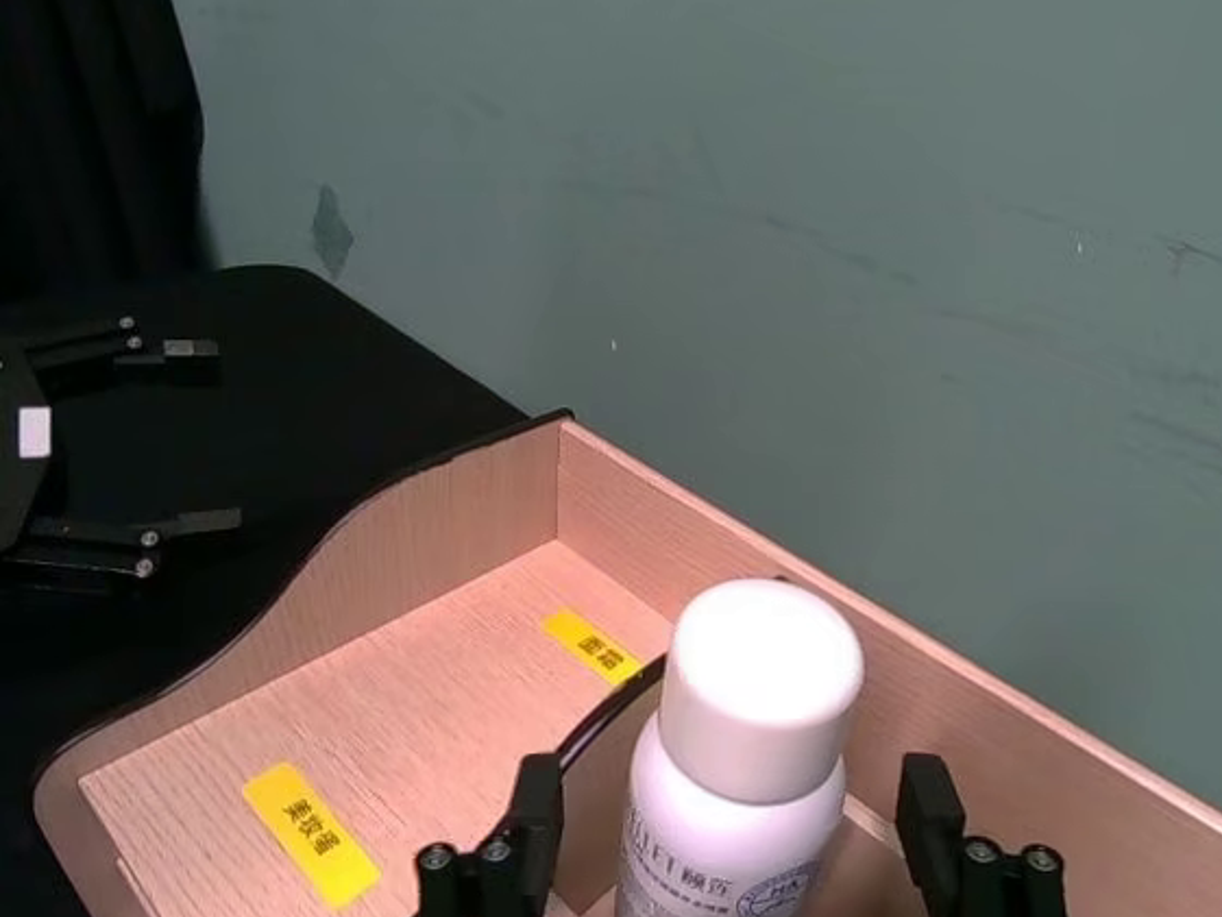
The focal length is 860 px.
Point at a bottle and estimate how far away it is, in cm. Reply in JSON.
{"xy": [737, 780], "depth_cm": 15.1}
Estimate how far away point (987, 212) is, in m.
0.329
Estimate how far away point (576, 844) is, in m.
0.225
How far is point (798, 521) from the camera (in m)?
0.457
